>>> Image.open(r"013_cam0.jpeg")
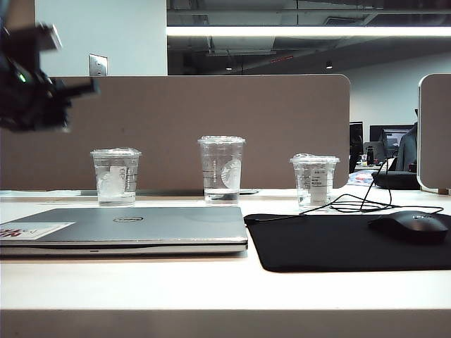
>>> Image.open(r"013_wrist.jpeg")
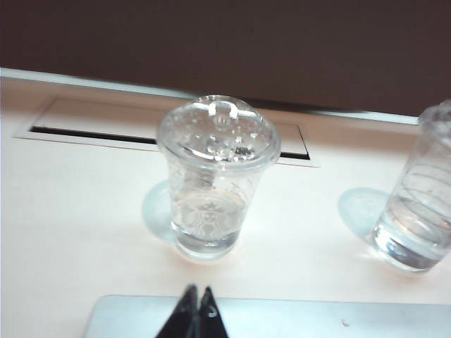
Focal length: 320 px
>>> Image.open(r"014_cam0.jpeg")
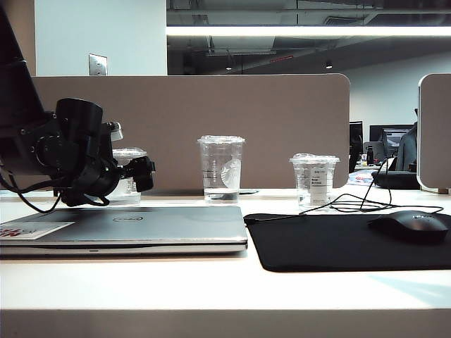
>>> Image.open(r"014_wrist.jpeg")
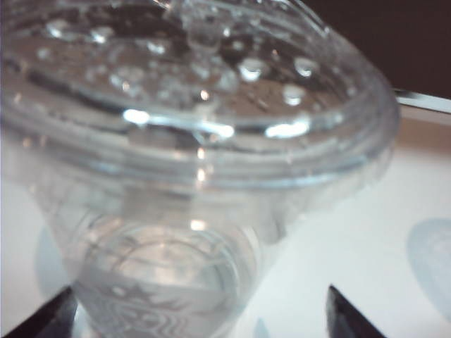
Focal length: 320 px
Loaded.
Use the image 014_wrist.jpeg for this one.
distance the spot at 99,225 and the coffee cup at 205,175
about 7.6 centimetres
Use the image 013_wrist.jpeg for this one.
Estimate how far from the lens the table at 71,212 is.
about 31.8 centimetres
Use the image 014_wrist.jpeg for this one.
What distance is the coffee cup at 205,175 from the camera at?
about 22.5 centimetres
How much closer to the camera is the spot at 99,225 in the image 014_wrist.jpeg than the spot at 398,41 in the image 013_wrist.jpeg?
30.4 centimetres
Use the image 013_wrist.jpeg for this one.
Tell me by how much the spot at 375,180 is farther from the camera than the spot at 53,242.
about 14.8 centimetres
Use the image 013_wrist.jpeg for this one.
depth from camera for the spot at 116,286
about 26.3 centimetres
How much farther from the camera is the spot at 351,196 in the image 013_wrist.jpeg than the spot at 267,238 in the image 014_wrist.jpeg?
20.5 centimetres
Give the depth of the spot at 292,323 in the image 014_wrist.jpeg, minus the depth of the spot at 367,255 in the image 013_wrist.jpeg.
-17.0 centimetres
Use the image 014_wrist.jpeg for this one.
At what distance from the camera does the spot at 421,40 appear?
about 34.4 centimetres
